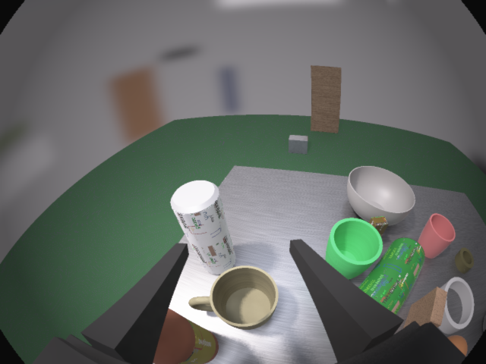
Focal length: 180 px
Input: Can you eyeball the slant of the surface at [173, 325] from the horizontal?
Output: 65°
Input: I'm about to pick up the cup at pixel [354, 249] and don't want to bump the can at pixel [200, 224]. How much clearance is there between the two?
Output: 4.9 inches
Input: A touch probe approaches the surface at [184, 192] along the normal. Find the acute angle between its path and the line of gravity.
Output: 0°
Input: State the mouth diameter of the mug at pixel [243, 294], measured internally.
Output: 2.6 inches
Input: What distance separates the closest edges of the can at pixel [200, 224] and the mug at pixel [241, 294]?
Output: 1.0 inches
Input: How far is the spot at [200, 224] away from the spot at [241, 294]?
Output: 4.7 inches
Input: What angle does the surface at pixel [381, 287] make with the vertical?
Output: 69°
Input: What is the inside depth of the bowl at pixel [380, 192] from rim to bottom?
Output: 2.5 inches
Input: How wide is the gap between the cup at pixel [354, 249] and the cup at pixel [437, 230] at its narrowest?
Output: 5.1 inches
